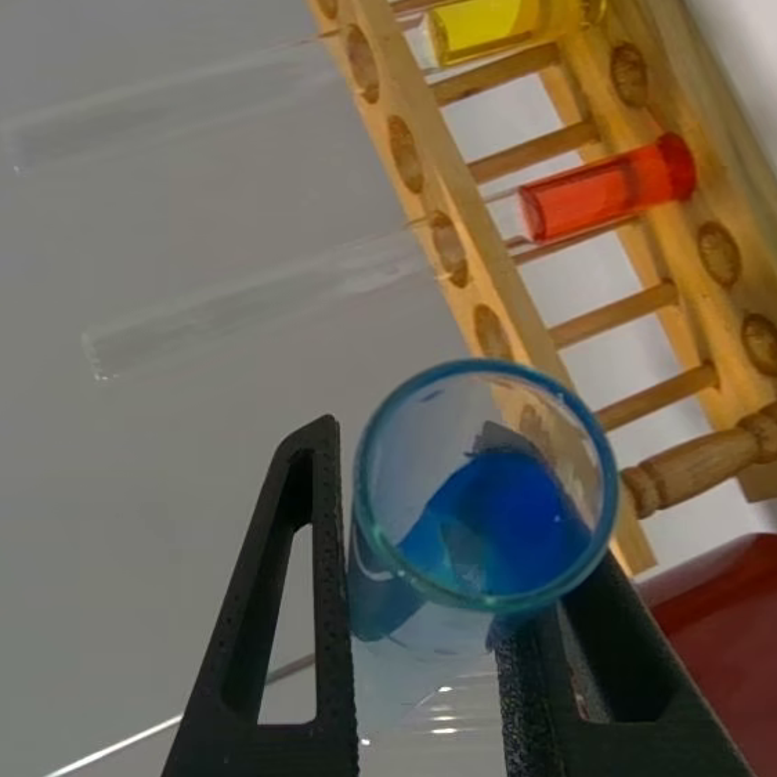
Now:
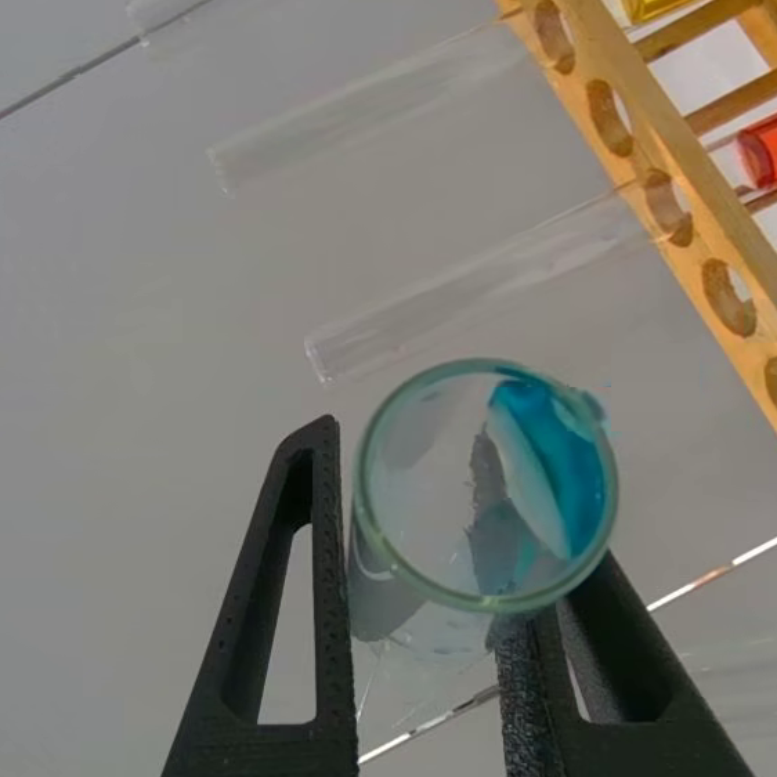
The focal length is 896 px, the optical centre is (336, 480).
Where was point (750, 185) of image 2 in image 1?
[526, 237]
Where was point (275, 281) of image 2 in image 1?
[86, 250]
